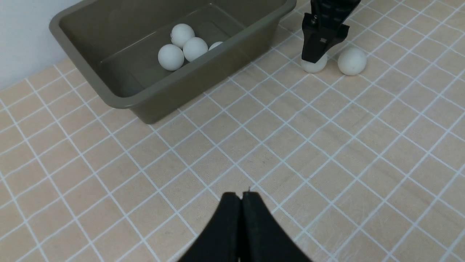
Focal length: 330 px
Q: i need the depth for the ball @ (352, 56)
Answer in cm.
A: Approx. 47.8 cm.
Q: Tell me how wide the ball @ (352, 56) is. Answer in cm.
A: Approx. 4.0 cm.
